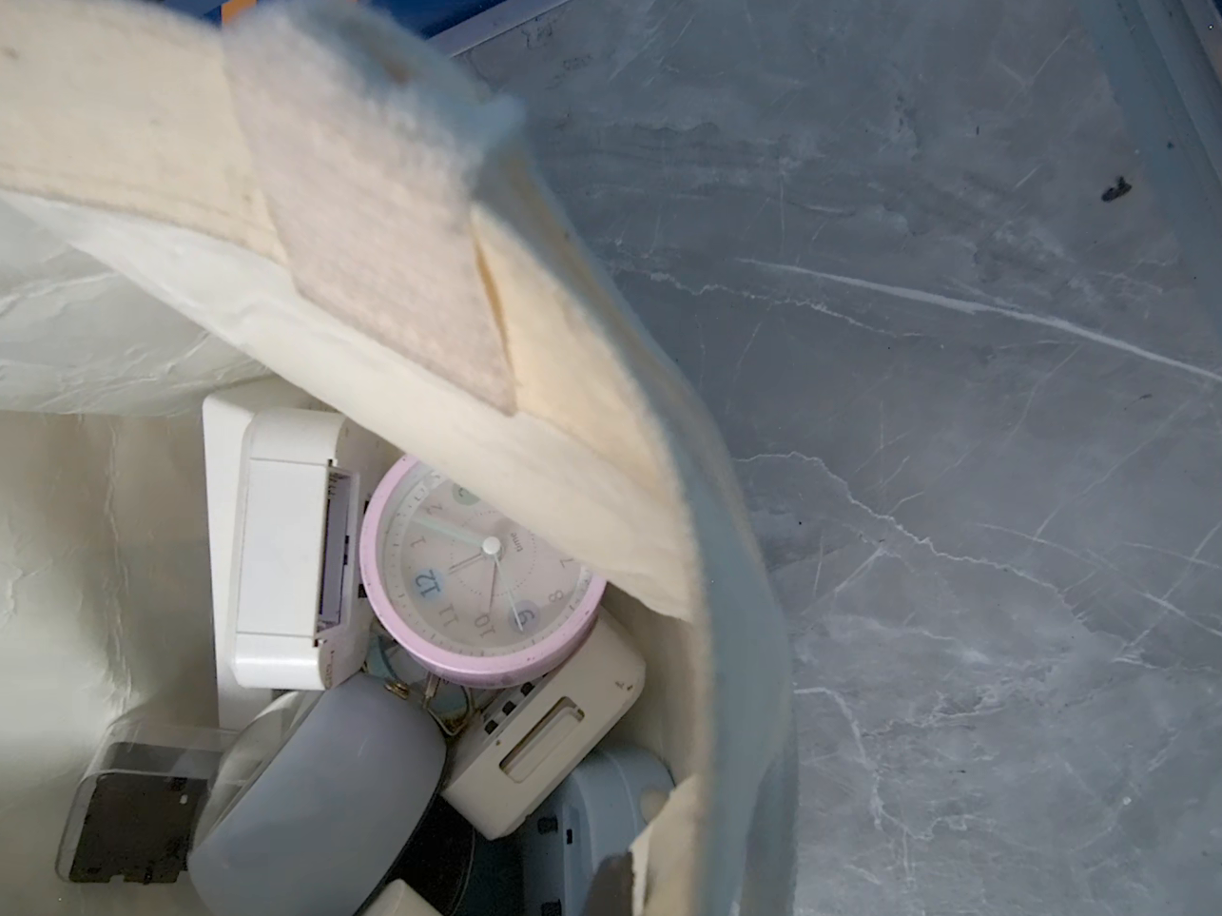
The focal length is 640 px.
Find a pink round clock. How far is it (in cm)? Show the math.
Location: (485, 601)
Opposite edges: (362, 524), (567, 656)
Apparent size = √((567 - 362)² + (656 - 524)²) = 244 px
Actual size ≈ 7.6 cm
Distance = focal length · actual size / apparent size = 640 · 7.6 / 244 = 19.9 cm
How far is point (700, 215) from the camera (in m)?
0.359
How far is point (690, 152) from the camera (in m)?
0.367
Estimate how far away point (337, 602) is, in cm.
21.7
